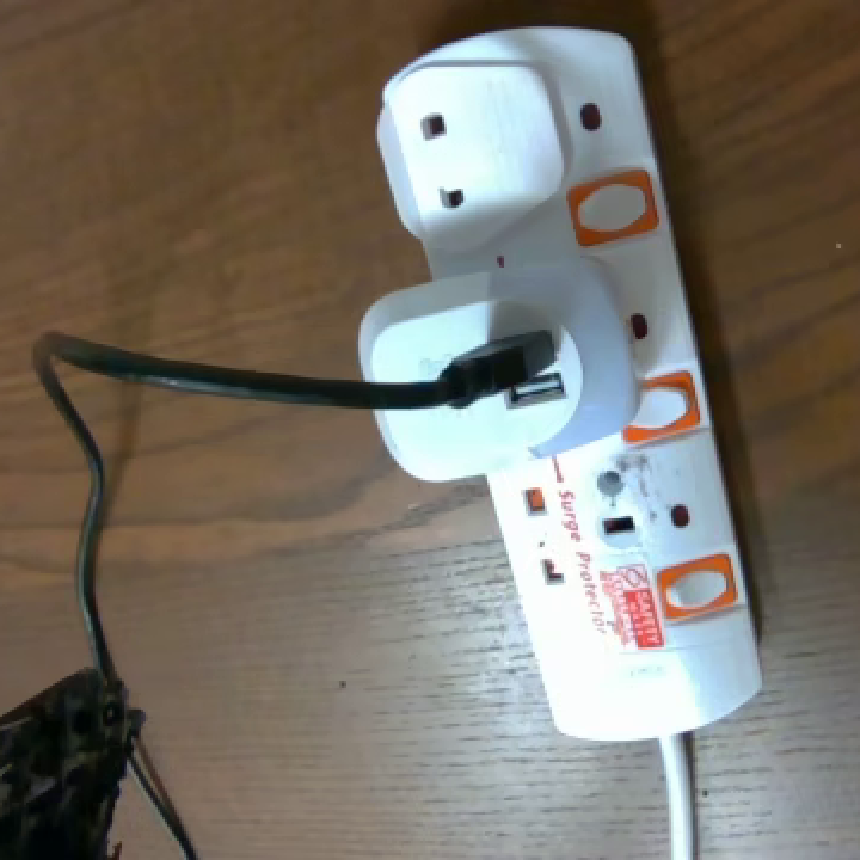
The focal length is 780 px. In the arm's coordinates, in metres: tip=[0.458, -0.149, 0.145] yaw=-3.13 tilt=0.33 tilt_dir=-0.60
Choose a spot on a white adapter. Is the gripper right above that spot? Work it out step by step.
White adapter: at (514, 130)
Spot straight below the gripper: (607, 447)
Error right in the picture ~ -0.026 m
Error up in the picture ~ 0.082 m
Picture right, in the arm's axes = (cos(yaw), sin(yaw)) = (cos(-3.13), sin(-3.13)) = (-1.000, -0.012)
Picture up, in the arm's axes = (-sin(yaw), cos(yaw)) = (0.012, -1.000)
Move = error right * picture right + error up * picture up = -0.026 * (-1.000, -0.012) + 0.082 * (0.012, -1.000) = (0.027, -0.082) m
New position = tip + move = (0.458, -0.149) + (0.027, -0.082) = (0.485, -0.231) m
Length of the move = sqrt(0.027**2 + (-0.082)**2) = 0.086 m
Lined up (within 0.02 m)? 0.086 >= 0.02, so no
